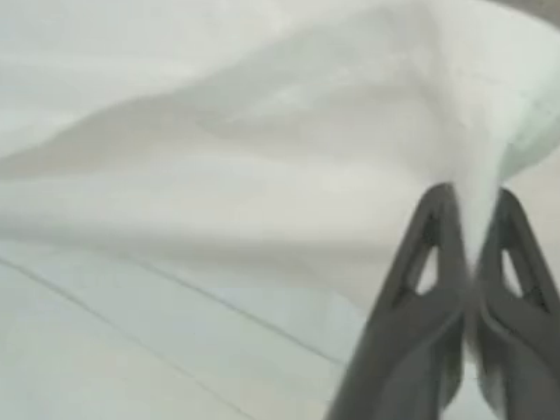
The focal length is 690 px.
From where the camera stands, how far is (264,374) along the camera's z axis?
0.222 meters

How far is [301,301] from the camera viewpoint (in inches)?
8.70

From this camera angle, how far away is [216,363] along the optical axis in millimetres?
232

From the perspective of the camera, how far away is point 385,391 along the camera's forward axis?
0.226 feet

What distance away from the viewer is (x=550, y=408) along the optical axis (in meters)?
0.064

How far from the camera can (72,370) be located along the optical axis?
26.1cm

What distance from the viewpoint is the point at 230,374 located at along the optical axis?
22.8cm
